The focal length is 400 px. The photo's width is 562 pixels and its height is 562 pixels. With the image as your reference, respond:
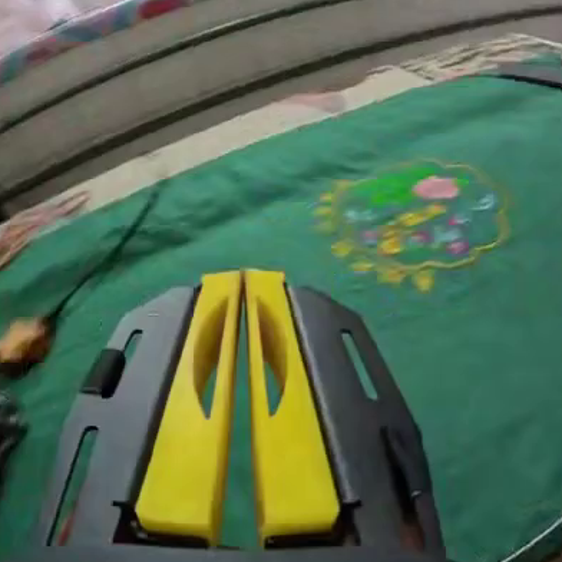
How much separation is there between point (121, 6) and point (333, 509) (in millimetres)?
1472

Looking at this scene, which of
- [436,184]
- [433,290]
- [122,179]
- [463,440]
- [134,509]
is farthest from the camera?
[122,179]

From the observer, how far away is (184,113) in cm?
138.0

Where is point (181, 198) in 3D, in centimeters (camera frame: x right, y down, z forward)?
(-18.2, -15.2, 72.0)

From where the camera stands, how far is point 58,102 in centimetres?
120.5

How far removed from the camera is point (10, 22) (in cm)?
160.1

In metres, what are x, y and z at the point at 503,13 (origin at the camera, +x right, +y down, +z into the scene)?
(1.080, -1.251, 1.517)

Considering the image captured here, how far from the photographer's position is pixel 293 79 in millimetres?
1432

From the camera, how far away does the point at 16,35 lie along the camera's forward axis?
1621 mm

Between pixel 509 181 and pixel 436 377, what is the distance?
379 millimetres

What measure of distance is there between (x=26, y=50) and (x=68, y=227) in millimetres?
831

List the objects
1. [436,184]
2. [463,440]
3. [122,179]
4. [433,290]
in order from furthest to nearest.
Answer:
1. [122,179]
2. [436,184]
3. [433,290]
4. [463,440]

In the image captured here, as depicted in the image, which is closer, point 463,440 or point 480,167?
point 463,440

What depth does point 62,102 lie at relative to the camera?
3.969ft

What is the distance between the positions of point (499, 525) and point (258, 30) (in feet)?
4.95

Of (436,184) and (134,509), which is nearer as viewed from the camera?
(134,509)

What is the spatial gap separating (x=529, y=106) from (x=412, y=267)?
560mm

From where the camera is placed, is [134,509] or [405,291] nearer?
[134,509]

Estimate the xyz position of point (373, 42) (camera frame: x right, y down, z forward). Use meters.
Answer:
(0.385, -0.951, 1.447)

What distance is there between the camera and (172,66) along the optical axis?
1275mm

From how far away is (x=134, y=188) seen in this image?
0.82 m

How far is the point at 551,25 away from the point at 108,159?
2290 millimetres

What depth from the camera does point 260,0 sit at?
47.76 inches
